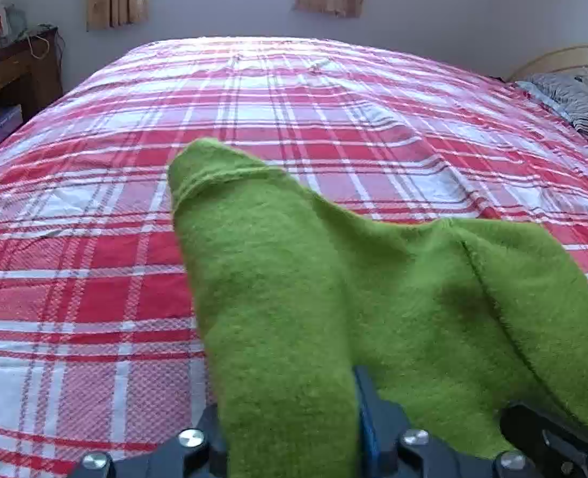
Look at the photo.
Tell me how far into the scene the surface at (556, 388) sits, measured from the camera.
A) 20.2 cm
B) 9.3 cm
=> B) 9.3 cm
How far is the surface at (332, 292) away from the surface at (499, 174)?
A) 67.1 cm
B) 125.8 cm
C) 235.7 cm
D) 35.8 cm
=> D) 35.8 cm
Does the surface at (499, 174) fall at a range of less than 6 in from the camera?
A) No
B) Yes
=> A) No
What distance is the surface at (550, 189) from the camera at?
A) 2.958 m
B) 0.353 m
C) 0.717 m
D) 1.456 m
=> B) 0.353 m
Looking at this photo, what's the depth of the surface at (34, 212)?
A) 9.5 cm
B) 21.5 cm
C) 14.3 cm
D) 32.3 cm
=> B) 21.5 cm
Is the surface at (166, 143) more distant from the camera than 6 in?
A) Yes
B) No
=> A) Yes
